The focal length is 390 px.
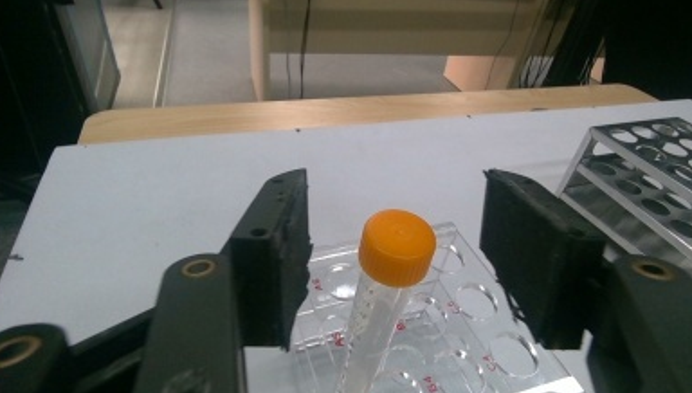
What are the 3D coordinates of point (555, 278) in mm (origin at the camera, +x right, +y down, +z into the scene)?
(41, 16, 74)

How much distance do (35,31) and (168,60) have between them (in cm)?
119.3

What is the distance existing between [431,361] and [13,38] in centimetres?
136.5

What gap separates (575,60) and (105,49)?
181.8 cm

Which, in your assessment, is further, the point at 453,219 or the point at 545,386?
the point at 453,219

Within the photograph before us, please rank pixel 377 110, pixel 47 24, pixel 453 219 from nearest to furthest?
pixel 453 219, pixel 377 110, pixel 47 24

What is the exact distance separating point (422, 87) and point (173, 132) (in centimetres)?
193.1

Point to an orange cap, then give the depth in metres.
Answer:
(395, 249), 0.103 metres

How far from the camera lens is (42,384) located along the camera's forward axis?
0.05 metres

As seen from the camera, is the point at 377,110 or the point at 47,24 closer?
the point at 377,110

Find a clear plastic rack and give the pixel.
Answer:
[478,338]

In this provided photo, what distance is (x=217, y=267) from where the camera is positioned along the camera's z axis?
7.0cm

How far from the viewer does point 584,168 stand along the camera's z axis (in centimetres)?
29.9

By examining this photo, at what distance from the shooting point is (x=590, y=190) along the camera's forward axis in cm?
30.3

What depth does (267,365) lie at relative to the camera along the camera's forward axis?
0.656ft

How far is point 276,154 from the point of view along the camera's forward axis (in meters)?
0.35

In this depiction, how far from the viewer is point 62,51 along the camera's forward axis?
1131 mm

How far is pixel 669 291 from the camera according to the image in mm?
60

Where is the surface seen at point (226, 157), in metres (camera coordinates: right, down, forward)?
(-0.102, -0.033, 0.336)
